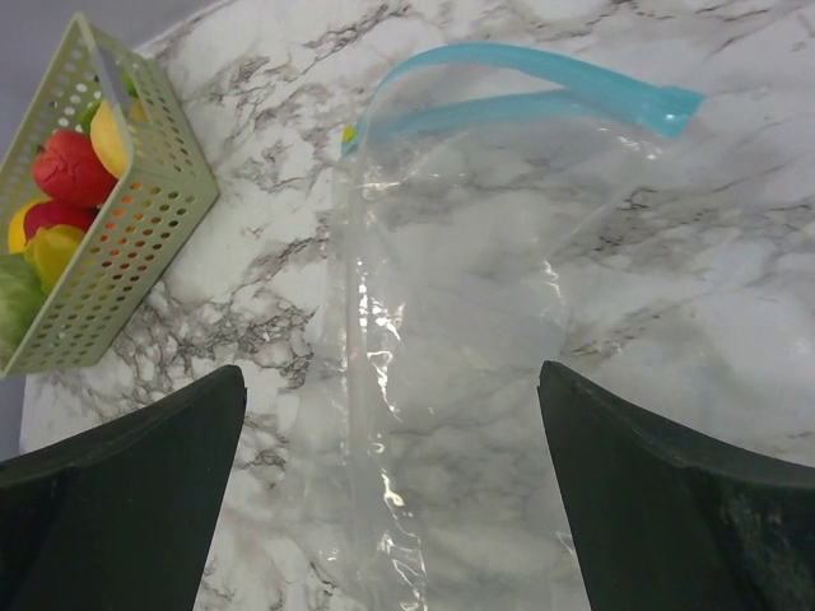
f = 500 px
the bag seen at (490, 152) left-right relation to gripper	right
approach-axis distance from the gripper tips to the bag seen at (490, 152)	17.9 centimeters
